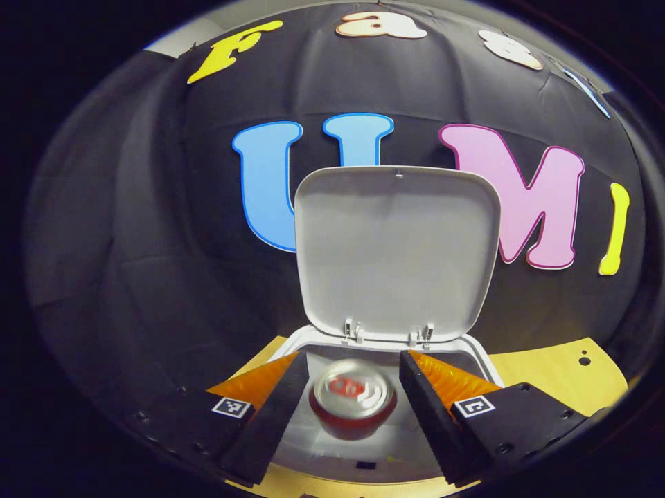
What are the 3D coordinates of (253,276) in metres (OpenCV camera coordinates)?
(-0.198, 0.076, 0.527)

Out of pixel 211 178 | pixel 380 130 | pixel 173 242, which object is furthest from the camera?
pixel 173 242

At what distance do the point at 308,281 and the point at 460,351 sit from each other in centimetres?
18.6

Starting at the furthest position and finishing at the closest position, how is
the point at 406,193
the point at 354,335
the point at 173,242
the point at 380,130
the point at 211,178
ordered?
the point at 173,242 → the point at 211,178 → the point at 380,130 → the point at 354,335 → the point at 406,193

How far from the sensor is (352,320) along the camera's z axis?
0.743 feet

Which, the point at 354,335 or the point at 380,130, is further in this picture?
the point at 380,130

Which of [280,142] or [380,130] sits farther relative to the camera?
[280,142]

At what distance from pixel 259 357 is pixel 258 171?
535 mm

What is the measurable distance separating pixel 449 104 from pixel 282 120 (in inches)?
12.53

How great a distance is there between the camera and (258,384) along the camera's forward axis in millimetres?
92

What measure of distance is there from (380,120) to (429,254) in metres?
0.29

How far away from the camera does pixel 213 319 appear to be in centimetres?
63.7

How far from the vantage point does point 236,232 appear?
0.49m

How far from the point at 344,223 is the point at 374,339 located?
0.475 ft

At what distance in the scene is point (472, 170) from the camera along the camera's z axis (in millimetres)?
307

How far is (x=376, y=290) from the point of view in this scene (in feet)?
0.69

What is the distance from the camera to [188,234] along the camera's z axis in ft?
1.76

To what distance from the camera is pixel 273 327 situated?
0.59 meters

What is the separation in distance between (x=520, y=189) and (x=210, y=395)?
0.50 meters

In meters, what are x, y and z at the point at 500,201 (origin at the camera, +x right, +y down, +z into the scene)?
(0.145, -0.049, 0.148)

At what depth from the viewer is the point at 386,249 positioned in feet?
0.64

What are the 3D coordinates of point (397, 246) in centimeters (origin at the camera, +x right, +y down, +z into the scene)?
(5.7, -0.3, 19.1)

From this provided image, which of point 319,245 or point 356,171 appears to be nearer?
point 356,171
